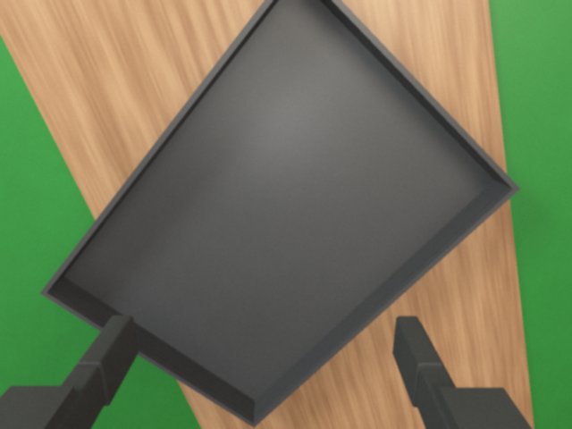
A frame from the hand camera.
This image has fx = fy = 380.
Estimate depth: the tray located at (281,210). Measure in mm.
246
In this picture, how far from the camera is the point at (505,71)? Measure in mm.
225
How much is the distance from the tray located at (281,210) to the point at (19,231)? Measure in mm.
173
depth from camera for the point at (65,113)
Measure in mm.
226
